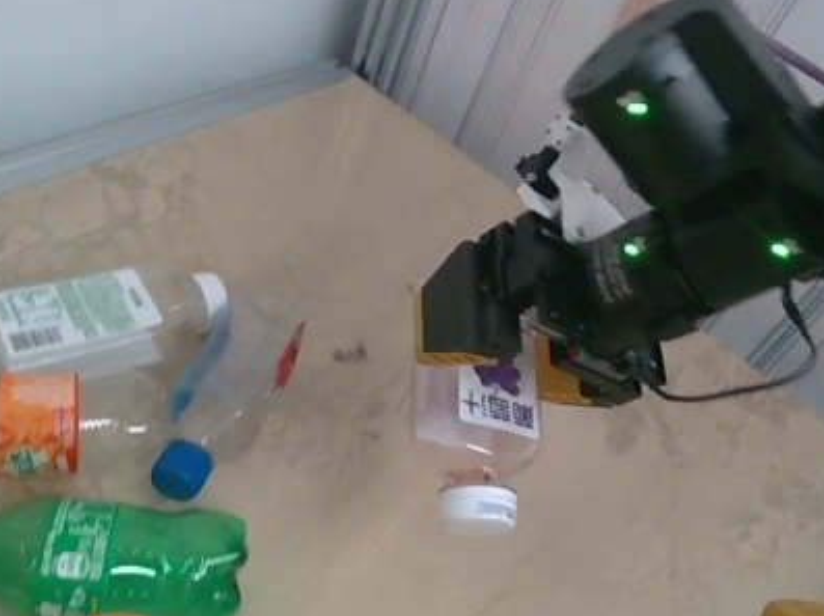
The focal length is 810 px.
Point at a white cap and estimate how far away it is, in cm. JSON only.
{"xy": [476, 509], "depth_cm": 40.4}
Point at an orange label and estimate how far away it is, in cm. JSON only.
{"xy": [38, 405], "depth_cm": 42.7}
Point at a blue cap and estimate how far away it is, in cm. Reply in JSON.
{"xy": [181, 471], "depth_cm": 45.3}
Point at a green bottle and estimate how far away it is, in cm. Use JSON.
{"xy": [57, 558], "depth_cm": 37.9}
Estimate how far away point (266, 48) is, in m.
0.89
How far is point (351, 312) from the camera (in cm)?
64.2
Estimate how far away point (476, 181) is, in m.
0.83
